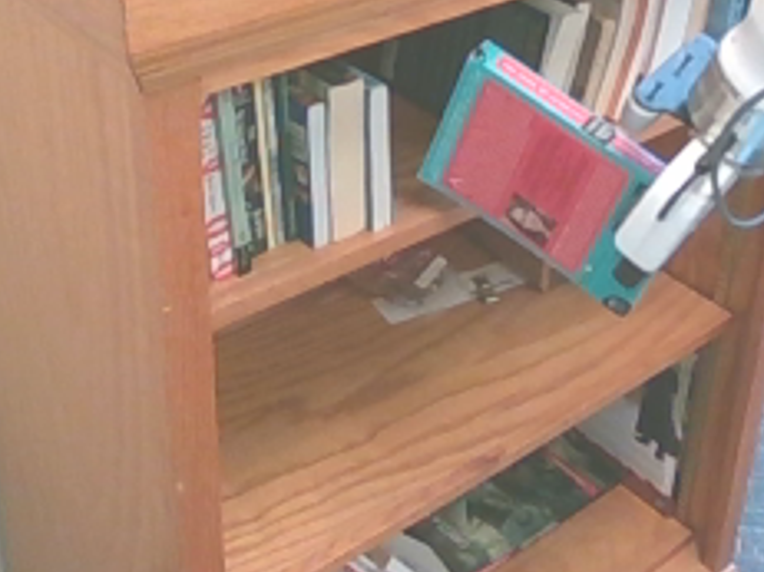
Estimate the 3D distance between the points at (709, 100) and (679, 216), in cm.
7.9
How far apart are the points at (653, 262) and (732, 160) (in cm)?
8.5
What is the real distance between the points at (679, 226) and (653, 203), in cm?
2.2
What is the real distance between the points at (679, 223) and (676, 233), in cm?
0.8
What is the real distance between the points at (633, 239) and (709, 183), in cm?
6.3
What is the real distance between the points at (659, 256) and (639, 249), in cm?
1.4
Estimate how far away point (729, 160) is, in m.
0.873
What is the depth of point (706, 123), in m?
0.873
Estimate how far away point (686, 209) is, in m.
0.846
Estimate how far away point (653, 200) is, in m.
0.855
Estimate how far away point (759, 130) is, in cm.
84.8
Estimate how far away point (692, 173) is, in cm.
83.3
